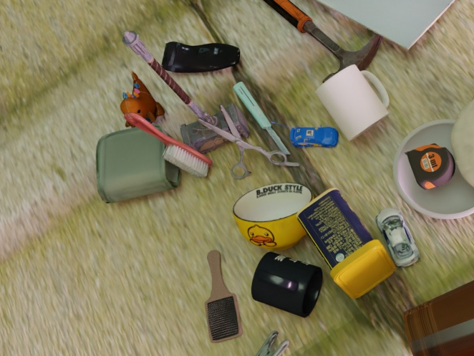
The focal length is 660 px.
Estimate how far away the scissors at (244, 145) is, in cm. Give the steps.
Edge pixels: (220, 106), (299, 165)
True size across the view: about 15.0 cm
Size in pixels = sqrt((299 - 220)^2 + (165 - 106)^2) = 99 px
Depth = focal length * true size / size in pixels = 660 * 15.0 / 99 = 100.0 cm
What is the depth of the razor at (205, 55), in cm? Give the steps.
Edge pixels: (162, 57), (240, 59)
True size across the view: about 13.2 cm
Size in pixels = sqrt((240 - 162)^2 + (59 - 57)^2) = 78 px
Depth = focal length * true size / size in pixels = 660 * 13.2 / 78 = 111.7 cm
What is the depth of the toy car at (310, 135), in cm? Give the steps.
Edge pixels: (289, 137), (339, 137)
True size across the view: about 7.6 cm
Size in pixels = 339 - 289 = 50 px
Depth = focal length * true size / size in pixels = 660 * 7.6 / 50 = 100.3 cm
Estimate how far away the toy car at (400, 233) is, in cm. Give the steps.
Edge pixels: (385, 208), (411, 265)
True size across the view: about 8.9 cm
Size in pixels = sqrt((411 - 385)^2 + (265 - 208)^2) = 63 px
Depth = focal length * true size / size in pixels = 660 * 8.9 / 63 = 93.2 cm
